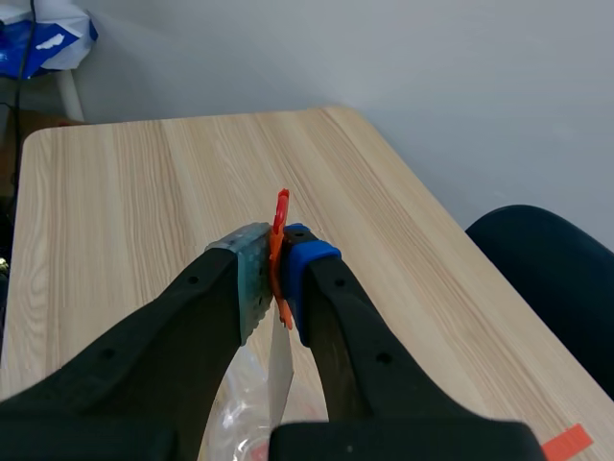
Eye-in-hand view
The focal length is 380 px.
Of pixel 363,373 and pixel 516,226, pixel 516,226 is lower.
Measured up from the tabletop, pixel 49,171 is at 0.0 cm.
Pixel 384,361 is 32.0 cm above the tabletop.
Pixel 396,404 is 32.6 cm above the tabletop.
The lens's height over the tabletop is 38.2 cm.
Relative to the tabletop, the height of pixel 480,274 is 0.0 cm.
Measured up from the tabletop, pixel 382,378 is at 32.3 cm.
